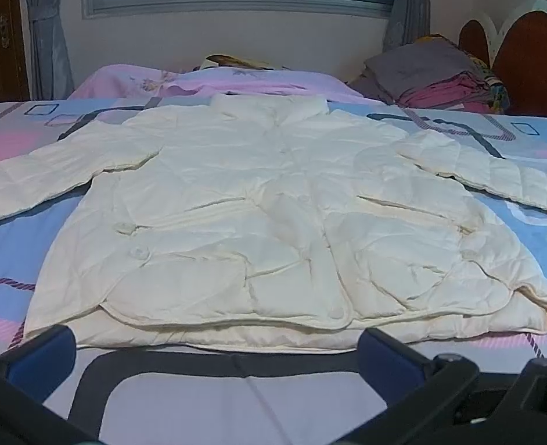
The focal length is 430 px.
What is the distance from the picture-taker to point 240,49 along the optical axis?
2.078 m

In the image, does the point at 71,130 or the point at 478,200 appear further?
the point at 71,130

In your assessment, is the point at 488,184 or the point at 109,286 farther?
the point at 488,184

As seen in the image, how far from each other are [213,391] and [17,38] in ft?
7.173

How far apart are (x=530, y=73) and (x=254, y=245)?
69.28 inches

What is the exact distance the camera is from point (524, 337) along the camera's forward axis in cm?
36.1

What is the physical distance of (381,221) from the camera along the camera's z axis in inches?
18.32

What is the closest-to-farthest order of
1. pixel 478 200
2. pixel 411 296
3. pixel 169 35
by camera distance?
1. pixel 411 296
2. pixel 478 200
3. pixel 169 35

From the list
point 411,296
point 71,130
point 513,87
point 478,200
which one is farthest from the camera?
point 513,87

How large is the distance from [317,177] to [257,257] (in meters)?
0.207

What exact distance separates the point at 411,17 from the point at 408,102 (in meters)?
0.706

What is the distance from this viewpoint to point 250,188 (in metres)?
0.532

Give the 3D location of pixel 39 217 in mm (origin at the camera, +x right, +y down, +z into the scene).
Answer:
(-285, -6, 479)

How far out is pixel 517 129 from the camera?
0.927m

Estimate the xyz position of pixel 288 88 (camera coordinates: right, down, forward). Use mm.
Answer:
(42, -343, 1081)

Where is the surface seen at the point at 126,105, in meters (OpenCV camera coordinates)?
(-0.306, -0.249, 0.863)

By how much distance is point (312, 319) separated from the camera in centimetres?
34.2

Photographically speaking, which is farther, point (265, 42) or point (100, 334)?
point (265, 42)

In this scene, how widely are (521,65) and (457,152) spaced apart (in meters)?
1.349

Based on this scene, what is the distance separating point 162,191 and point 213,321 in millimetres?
233

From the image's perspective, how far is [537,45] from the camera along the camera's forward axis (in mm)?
1489

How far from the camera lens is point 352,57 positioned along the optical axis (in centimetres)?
217.1

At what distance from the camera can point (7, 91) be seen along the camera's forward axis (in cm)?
189.3
